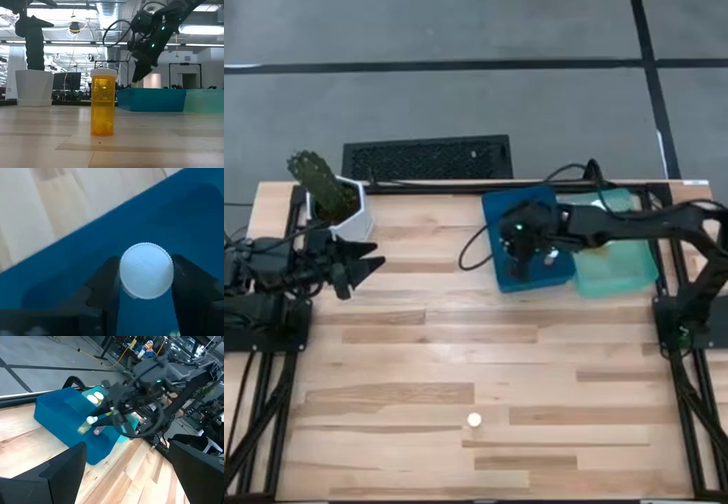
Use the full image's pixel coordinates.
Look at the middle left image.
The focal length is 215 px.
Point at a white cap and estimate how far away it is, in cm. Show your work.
Pixel: (146, 271)
Endpoints: (144, 243), (148, 299)
Size in pixels = sqrt((148 - 144)^2 + (299 - 243)^2) = 56 px
Actual size ≈ 2.6 cm
Distance = focal length * actual size / size in pixels = 215 * 2.6 / 56 = 10.0 cm
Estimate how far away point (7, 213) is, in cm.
20.4
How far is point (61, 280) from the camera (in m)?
0.20
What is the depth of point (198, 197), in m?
0.24
